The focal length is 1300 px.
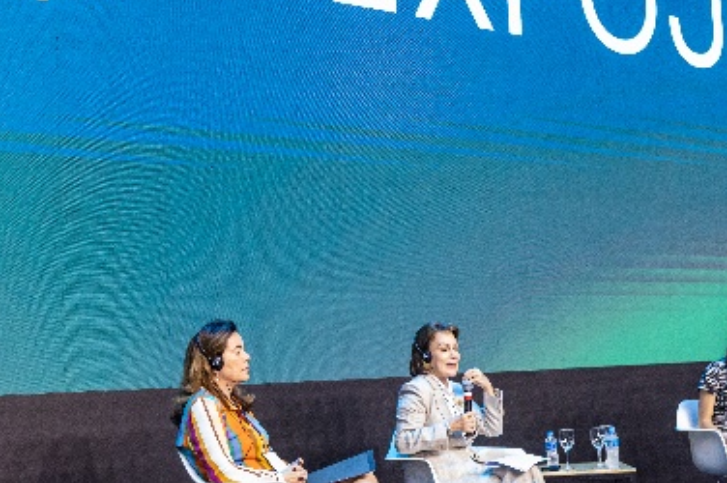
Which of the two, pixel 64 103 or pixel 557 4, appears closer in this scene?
pixel 64 103

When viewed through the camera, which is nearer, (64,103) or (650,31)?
(64,103)

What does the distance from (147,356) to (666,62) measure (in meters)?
3.73

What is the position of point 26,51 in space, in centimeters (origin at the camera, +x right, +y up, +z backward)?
(-129, 72, -500)

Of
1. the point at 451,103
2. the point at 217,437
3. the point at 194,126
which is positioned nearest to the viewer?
the point at 217,437

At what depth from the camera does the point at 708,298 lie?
24.4 ft

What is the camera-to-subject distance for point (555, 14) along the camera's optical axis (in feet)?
22.7

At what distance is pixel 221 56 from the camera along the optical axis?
18.3ft

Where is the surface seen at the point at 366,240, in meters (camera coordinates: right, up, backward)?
(0.01, 0.00, -5.95)

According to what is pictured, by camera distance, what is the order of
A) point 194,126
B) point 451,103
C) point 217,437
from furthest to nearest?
point 451,103 > point 194,126 > point 217,437

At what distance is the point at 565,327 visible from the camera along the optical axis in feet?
22.1

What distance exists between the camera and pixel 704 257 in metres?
7.44

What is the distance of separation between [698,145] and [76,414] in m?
4.14

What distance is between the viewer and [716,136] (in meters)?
7.62

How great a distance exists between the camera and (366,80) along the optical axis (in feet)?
19.9

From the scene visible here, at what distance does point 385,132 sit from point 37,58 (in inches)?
68.3

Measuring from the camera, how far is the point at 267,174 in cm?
564

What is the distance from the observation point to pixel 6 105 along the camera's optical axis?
16.2ft

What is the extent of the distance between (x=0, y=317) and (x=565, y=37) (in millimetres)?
3486

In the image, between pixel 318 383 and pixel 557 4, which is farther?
pixel 557 4

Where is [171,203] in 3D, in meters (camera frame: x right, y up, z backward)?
(-0.79, 0.15, -5.33)

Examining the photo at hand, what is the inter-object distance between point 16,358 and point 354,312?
1.60m

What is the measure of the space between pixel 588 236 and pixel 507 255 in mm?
618
